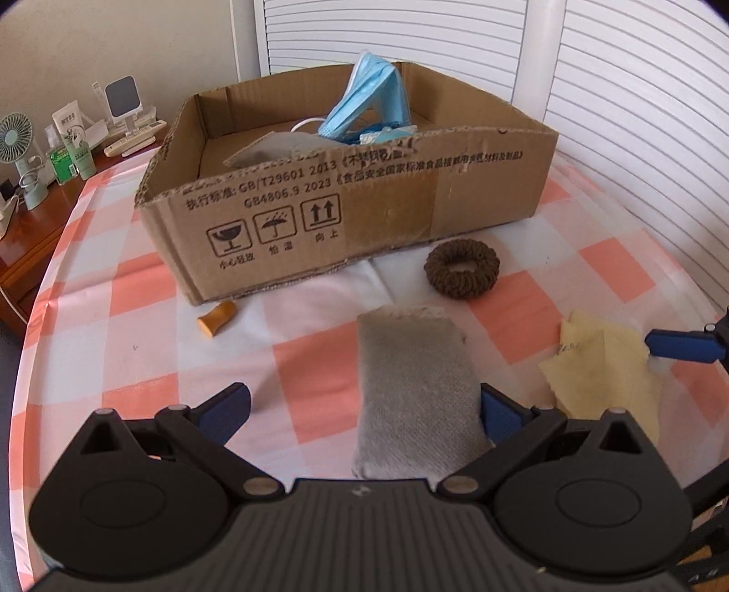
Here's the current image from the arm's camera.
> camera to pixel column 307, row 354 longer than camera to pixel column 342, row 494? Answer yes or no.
Yes
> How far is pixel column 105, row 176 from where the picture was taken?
About 12.5 in
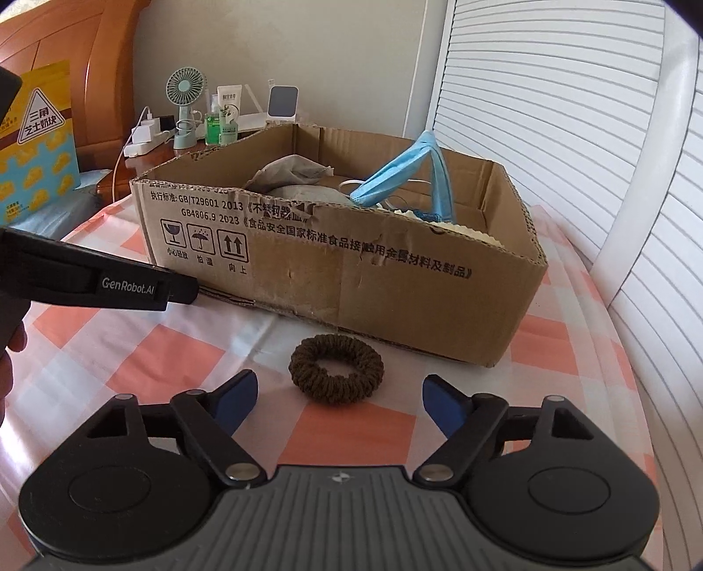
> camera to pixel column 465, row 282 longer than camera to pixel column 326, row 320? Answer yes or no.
No
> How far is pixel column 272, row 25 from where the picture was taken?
About 26.1 in
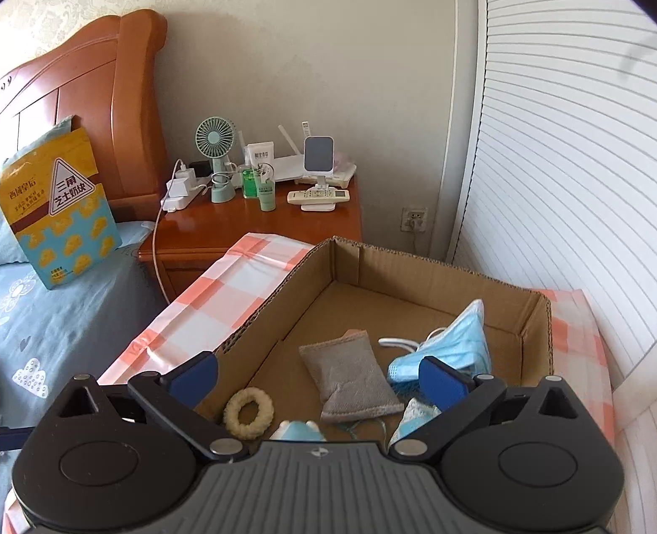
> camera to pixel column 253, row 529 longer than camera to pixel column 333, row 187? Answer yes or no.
No
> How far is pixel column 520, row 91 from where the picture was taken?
About 19.4 in
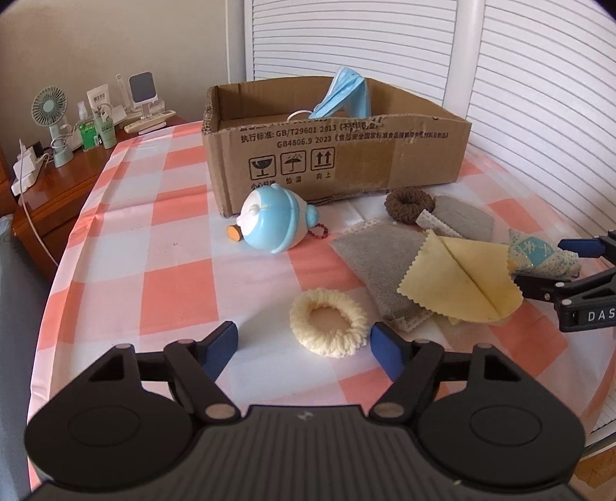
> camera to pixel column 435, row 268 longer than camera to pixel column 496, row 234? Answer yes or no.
No
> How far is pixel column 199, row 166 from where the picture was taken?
About 12.2 in
